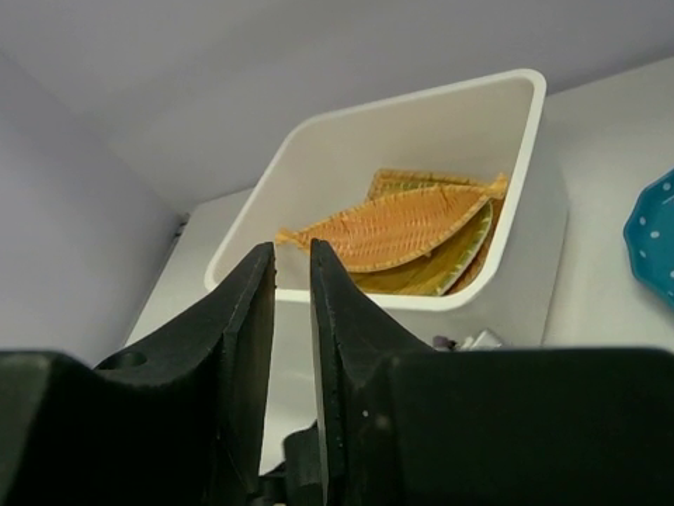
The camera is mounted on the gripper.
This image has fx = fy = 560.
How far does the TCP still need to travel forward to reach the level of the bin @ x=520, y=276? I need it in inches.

5.8

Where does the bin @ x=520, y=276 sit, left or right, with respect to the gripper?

right

